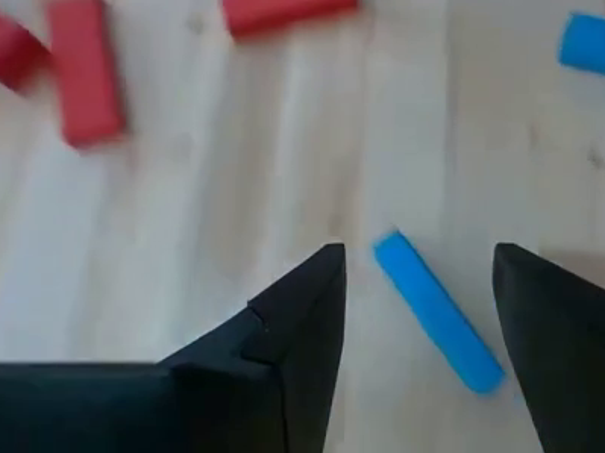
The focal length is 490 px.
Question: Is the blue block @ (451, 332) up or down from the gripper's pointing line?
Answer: down

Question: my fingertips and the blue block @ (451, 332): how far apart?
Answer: ~106 millimeters

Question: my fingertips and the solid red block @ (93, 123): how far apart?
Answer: ~213 millimeters

